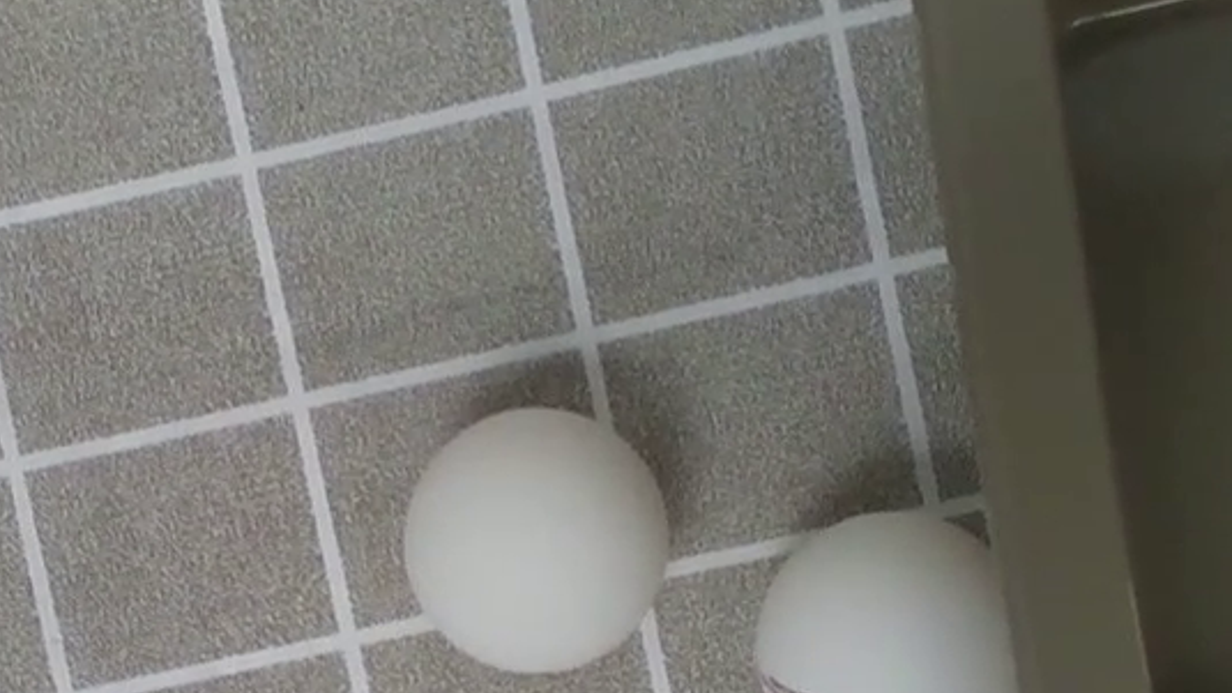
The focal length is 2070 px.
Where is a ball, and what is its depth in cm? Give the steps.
Location: (537, 505)
Endpoints: (535, 408), (535, 673)
Size in the image = 673 - 408 = 265 px
Real size ≈ 3.9 cm
Distance = focal length · real size / size in the image = 2070 · 3.9 / 265 = 30.5 cm
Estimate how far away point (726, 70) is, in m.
0.328
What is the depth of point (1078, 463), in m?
0.233
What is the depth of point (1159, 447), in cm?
32.3
